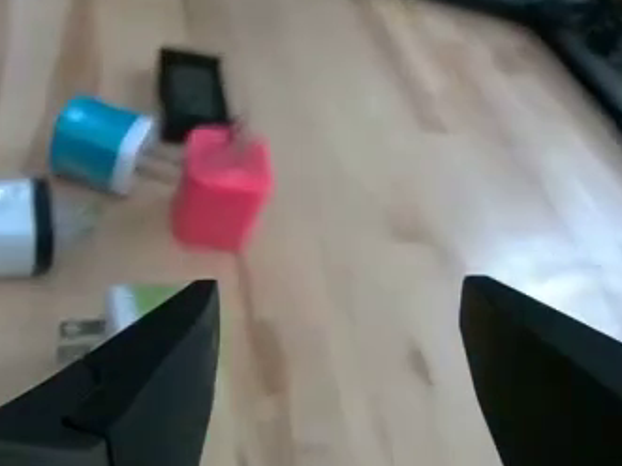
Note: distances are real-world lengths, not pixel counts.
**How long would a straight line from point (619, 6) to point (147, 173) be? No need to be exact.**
Roughly 327 centimeters.

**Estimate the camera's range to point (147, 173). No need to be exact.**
Roughly 28 centimeters.

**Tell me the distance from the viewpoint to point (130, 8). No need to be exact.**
Roughly 36 centimeters.

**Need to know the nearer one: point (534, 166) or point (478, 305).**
Point (478, 305).

